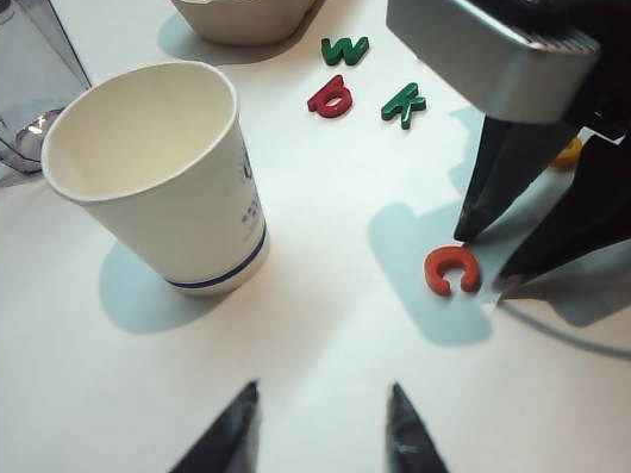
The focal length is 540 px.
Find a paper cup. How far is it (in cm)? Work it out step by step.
Location: (147, 150)
Edge pixels: (126, 73), (174, 286)
Apparent size = √((174 - 126)² + (286 - 73)²) = 218 px
Physical size ≈ 9.4 cm
Distance from the camera = focal length · physical size / apparent size = 540 · 9.4 / 218 = 23.3 cm
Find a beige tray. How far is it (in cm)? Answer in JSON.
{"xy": [263, 14], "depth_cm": 34.9}
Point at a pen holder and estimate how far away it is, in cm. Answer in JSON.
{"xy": [36, 74], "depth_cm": 28.3}
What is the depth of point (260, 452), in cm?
20.4
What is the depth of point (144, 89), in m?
0.230
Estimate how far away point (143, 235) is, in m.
0.202
